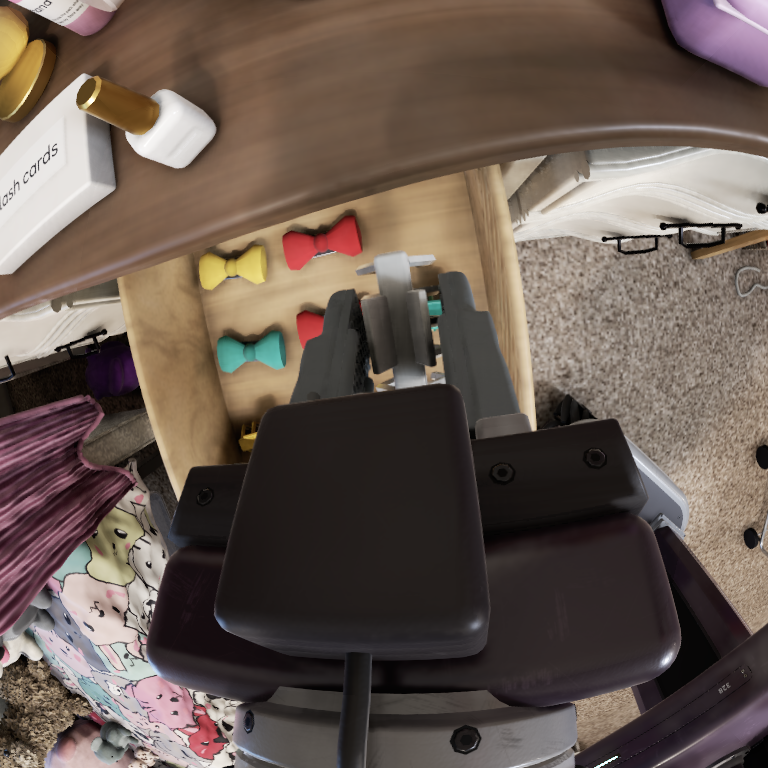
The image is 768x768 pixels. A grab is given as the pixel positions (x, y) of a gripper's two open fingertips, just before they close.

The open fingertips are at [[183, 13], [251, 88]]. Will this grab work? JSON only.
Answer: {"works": false, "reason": "misses"}

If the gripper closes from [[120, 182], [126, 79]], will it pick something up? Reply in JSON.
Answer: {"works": true}

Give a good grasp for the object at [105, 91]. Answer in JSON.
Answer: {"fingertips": [[124, 158], [170, 77]]}

